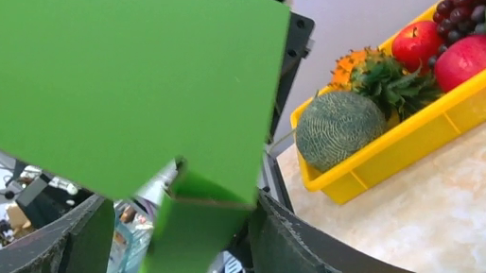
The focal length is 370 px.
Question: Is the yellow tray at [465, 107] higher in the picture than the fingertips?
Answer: yes

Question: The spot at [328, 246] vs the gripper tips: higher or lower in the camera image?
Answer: lower

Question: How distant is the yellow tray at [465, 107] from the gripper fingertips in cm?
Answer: 42.0 centimeters

